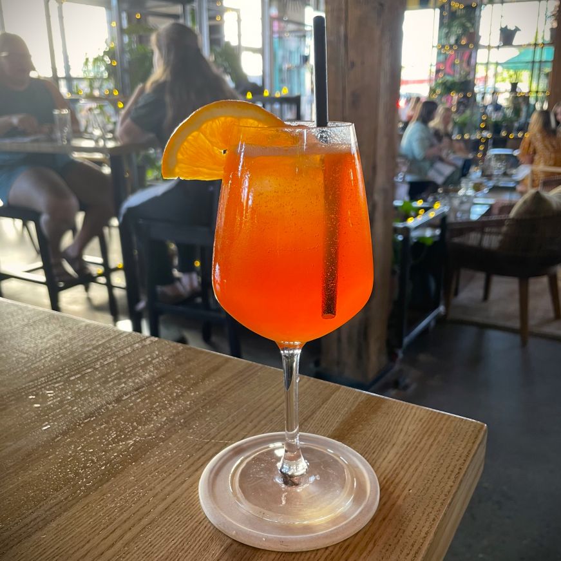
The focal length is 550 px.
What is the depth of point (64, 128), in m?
2.572
